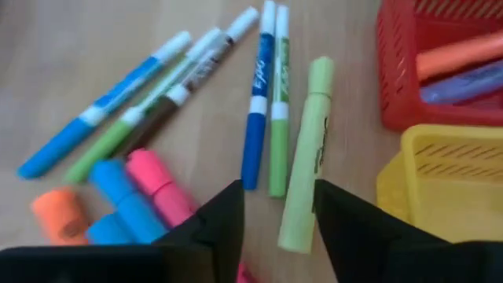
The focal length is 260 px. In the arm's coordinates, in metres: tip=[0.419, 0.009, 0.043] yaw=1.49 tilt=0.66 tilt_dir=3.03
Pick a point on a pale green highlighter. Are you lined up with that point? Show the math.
Pale green highlighter: at (306, 164)
Spot straight below the gripper: (268, 200)
Gap right in the image ≈ 0.022 m
Gap up in the image ≈ 0.019 m
Image right, in the arm's axes = (cos(yaw), sin(yaw)) = (cos(1.49), sin(1.49)) = (0.081, 0.997)
Image up, in the arm's axes = (-sin(yaw), cos(yaw)) = (-0.997, 0.081)
Move = gap right × image right + gap up × image up = 0.022 × (0.081, 0.997) + 0.019 × (-0.997, 0.081) = (-0.017, 0.023) m
New position = tip + move = (0.419, 0.009) + (-0.017, 0.023) = (0.402, 0.032) m
Distance to move = √((-0.017)² + 0.023²) = 0.029 m
Lined up (within 0.02 m)? 0.029 ≥ 0.02, so no
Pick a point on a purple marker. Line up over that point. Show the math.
Purple marker: at (464, 82)
Spot straight below the gripper: (268, 200)
Gap right in the image ≈ 0.124 m
Gap up in the image ≈ 0.070 m
Image right, in the arm's axes = (cos(yaw), sin(yaw)) = (cos(1.49), sin(1.49)) = (0.081, 0.997)
Image up, in the arm's axes = (-sin(yaw), cos(yaw)) = (-0.997, 0.081)
Move = gap right × image right + gap up × image up = 0.124 × (0.081, 0.997) + 0.070 × (-0.997, 0.081) = (-0.060, 0.129) m
New position = tip + move = (0.419, 0.009) + (-0.060, 0.129) = (0.359, 0.138) m
Distance to move = √((-0.060)² + 0.129²) = 0.142 m
Lined up before the move (within 0.02 m)? 0.142 ≥ 0.02, so no
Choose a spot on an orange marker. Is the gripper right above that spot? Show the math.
Orange marker: at (460, 53)
Spot straight below the gripper: (268, 200)
Gap right in the image ≈ 0.124 m
Gap up in the image ≈ 0.089 m
Image right, in the arm's axes = (cos(yaw), sin(yaw)) = (cos(1.49), sin(1.49)) = (0.081, 0.997)
Image up, in the arm's axes = (-sin(yaw), cos(yaw)) = (-0.997, 0.081)
Move = gap right × image right + gap up × image up = 0.124 × (0.081, 0.997) + 0.089 × (-0.997, 0.081) = (-0.079, 0.131) m
New position = tip + move = (0.419, 0.009) + (-0.079, 0.131) = (0.340, 0.140) m
Distance to move = √((-0.079)² + 0.131²) = 0.153 m
Lined up (within 0.02 m)? 0.153 ≥ 0.02, so no
